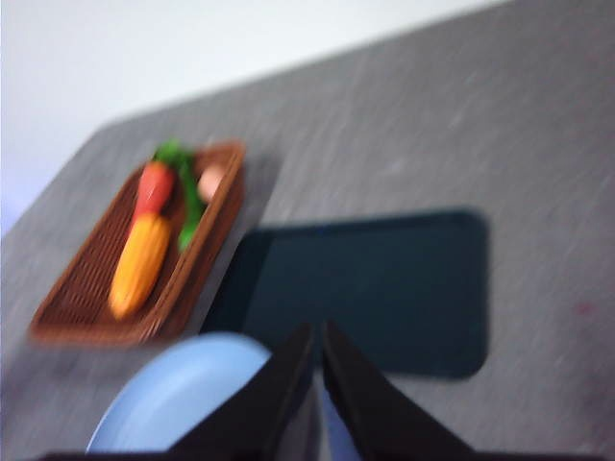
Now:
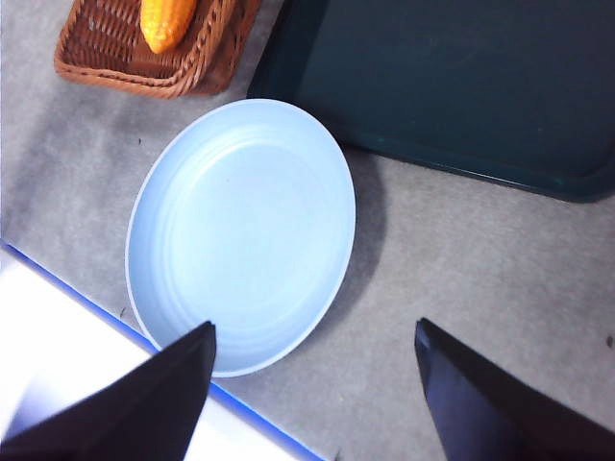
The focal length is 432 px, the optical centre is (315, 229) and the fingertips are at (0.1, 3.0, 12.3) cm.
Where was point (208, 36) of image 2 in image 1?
[169, 294]
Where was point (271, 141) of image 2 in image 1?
[219, 368]
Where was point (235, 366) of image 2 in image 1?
out of view
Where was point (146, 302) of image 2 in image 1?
out of view
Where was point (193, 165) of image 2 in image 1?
[147, 401]
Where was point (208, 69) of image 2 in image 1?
[166, 320]
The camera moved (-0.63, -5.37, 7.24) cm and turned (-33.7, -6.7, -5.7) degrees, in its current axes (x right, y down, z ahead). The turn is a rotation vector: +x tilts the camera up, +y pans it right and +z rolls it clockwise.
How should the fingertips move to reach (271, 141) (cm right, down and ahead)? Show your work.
In image 1: (219, 368)
Lens distortion: small
Corrected for the turn = (219, 368) rotated by (33.7, 6.7, 5.7) degrees = (272, 99)
Shift in y = 99 − 141 = -42 px
Pixels from centre = 99 − 229 = -130 px
Depth = (focal length × move down − pixels from centre × move ahead) / shift = (432 × (-5.37) − (-130) × 7.24) / (-42) = (-2319.84 − (-941.2)) / (-42) = -1378.64 / (-42) = 32.8 cm
Right of the camera = (x − centre x) × depth / focal length = (271 − 315) × 32.8 / 432 = -3.3 cm
Down from the camera = (y − centre y) × depth / focal length = (141 − 229) × 32.8 / 432 = -6.7 cm
Offset = (right, down, depth) − fingertips = (-3.3, -6.7, 32.8) − (0.1, 3.0, 12.3) = (-3.4, -9.7, 20.5) cm
Between the fingers? no
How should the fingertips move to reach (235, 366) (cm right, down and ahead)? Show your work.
In image 1: out of view, so can't triangulate
Depth by eye ≈ 27.2 cm
Right of the camera = (x − centre x) × depth / focal length = (235 − 315) × 27.2 / 432 = -5.0 cm
Down from the camera = (y − centre y) × depth / focal length = (366 − 229) × 27.2 / 432 = 8.6 cm
Offset = (right, down, depth) − fingertips = (-5.0, 8.6, 27.2) − (0.1, 3.0, 12.3) = (-5.1, 5.6, 14.9) cm
Between the fingers? no
